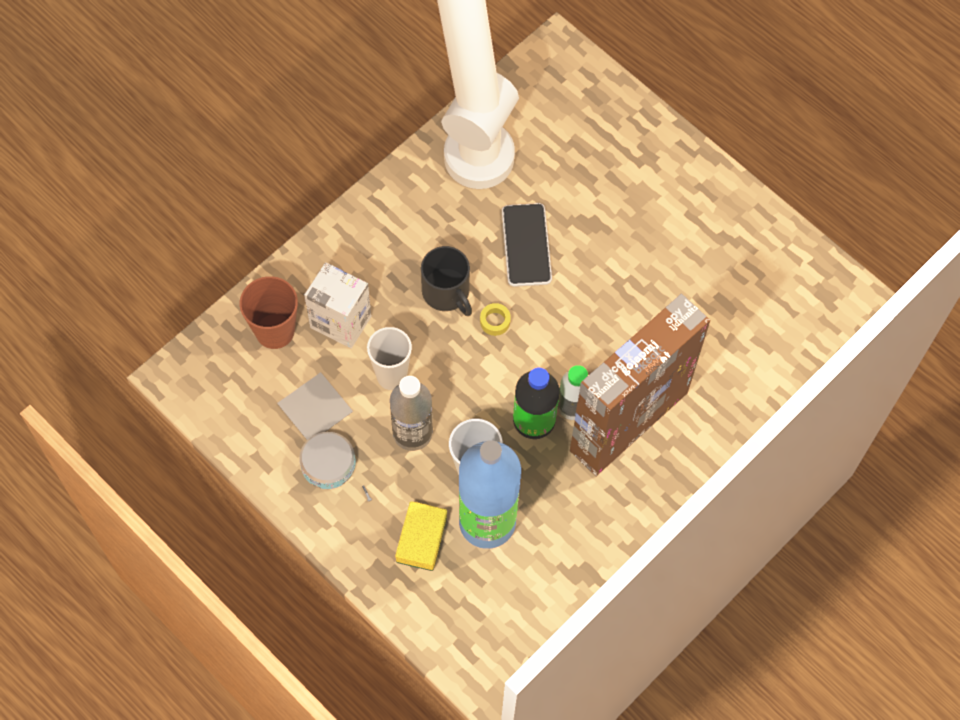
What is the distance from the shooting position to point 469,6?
2571 millimetres

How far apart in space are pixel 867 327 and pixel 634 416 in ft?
1.415

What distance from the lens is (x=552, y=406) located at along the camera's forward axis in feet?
8.853

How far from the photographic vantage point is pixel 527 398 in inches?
105.65

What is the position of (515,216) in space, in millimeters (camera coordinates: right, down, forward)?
(59, -237, 2949)

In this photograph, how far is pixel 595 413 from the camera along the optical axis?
8.461 feet

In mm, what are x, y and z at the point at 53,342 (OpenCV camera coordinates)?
(-872, -36, 3650)

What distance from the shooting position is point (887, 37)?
13.019 ft

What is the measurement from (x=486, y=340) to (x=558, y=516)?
31.6 cm

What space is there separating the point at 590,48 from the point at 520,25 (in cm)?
90.8

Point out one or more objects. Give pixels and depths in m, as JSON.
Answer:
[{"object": "phone", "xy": [526, 245], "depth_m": 2.928}]

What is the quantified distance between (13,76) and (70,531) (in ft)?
3.485

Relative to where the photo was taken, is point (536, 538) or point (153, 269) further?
point (153, 269)

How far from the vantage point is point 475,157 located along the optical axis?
2928mm

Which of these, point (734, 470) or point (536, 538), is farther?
point (536, 538)

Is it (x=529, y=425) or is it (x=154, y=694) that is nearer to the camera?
(x=529, y=425)

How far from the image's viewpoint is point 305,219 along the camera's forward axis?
12.367 ft

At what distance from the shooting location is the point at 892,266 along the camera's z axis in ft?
12.277
